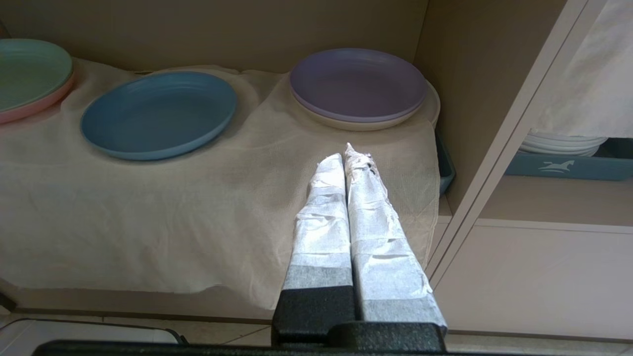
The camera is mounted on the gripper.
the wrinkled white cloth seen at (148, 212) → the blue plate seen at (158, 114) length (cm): 14
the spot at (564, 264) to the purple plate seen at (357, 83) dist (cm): 46
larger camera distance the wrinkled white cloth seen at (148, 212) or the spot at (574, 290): spot at (574, 290)
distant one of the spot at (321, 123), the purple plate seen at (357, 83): purple plate seen at (357, 83)
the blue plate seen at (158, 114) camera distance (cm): 45
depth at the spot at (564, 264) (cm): 52
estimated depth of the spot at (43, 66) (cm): 51
